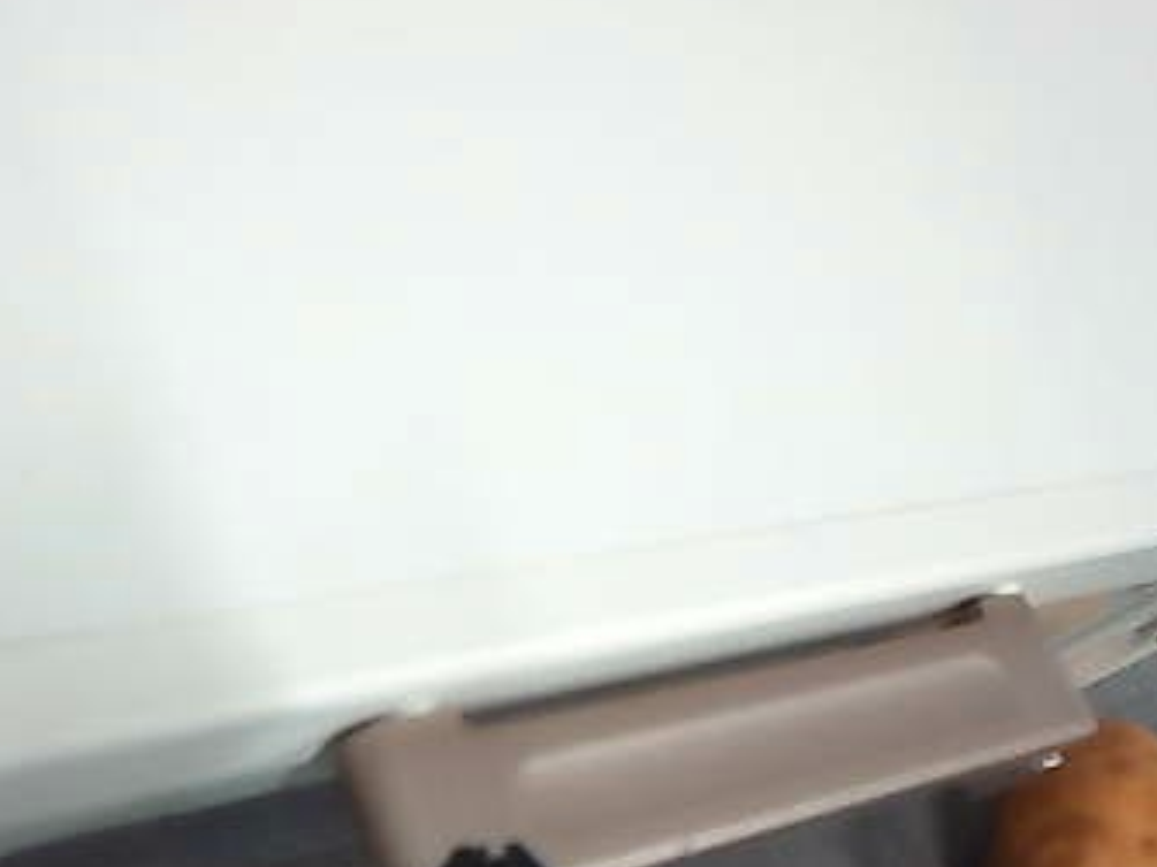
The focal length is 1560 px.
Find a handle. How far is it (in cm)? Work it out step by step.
Position in the image: (723, 747)
Edges: (704, 671), (737, 840)
Apparent span = √((737 - 704)² + (840 - 671)²) = 172 px
True span ≈ 2.5 cm
Distance = focal length · true span / apparent span = 1560 · 2.5 / 172 = 22.7 cm
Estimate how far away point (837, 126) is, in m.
0.277
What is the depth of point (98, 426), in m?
0.180
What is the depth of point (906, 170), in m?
0.281
